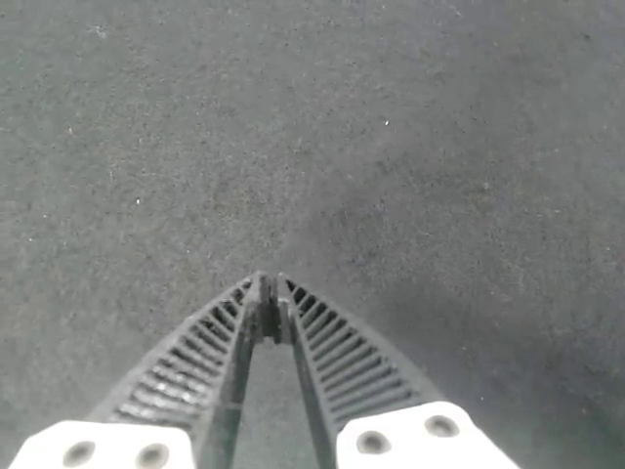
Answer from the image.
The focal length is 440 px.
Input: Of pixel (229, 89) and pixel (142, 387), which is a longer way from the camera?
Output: Pixel (229, 89), I'd say.
